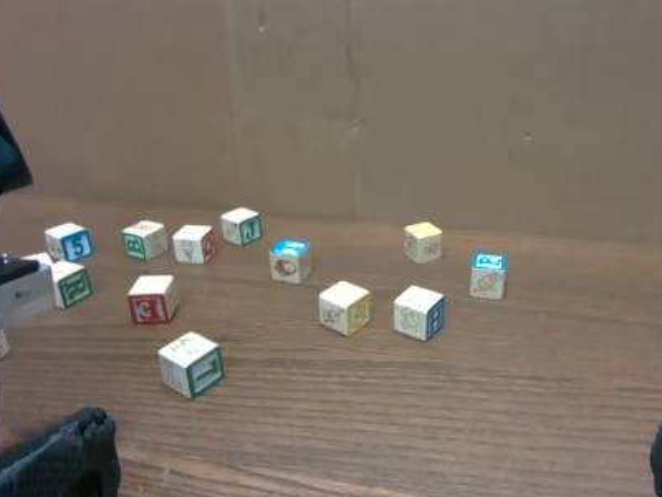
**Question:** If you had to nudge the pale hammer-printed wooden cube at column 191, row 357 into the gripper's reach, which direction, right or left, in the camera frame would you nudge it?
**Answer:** right

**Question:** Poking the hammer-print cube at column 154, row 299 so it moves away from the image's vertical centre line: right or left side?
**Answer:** right

